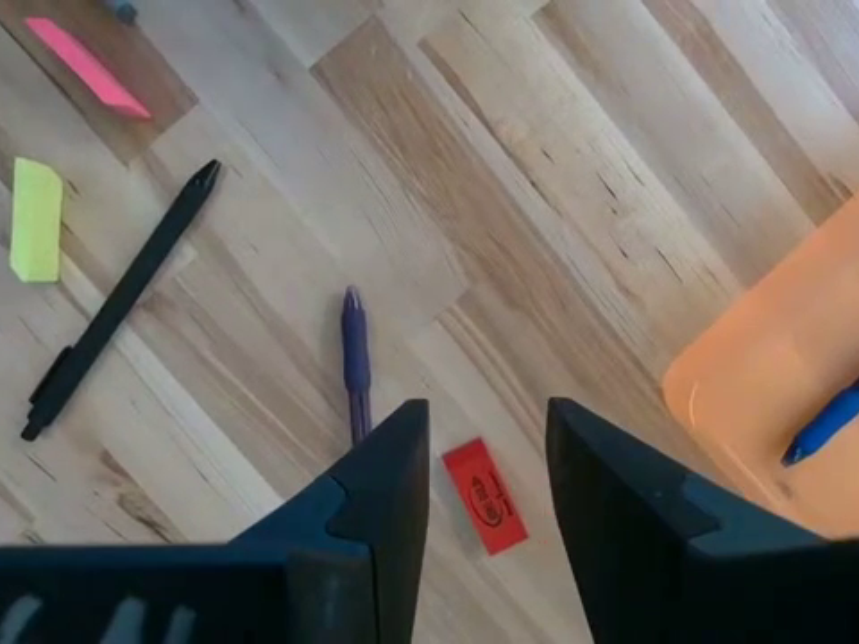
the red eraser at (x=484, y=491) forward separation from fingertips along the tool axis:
0.121 m
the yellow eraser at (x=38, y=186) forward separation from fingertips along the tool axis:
0.146 m
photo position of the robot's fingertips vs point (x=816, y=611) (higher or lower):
higher
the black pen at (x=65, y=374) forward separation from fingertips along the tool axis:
0.128 m
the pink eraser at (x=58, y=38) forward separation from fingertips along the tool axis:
0.158 m
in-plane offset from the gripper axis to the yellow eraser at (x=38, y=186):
0.177 m to the left, then 0.025 m up
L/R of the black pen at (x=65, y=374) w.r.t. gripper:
left
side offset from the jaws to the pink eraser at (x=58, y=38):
0.163 m to the left
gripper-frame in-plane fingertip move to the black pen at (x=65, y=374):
0.173 m to the left, then 0.052 m down
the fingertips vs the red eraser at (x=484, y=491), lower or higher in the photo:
higher
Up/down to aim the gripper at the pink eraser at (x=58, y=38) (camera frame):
up
